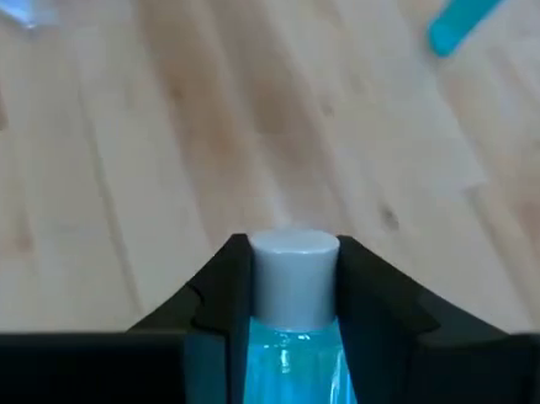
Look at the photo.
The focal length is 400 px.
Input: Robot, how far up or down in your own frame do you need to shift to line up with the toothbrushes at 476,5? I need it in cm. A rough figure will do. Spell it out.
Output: seven centimetres up
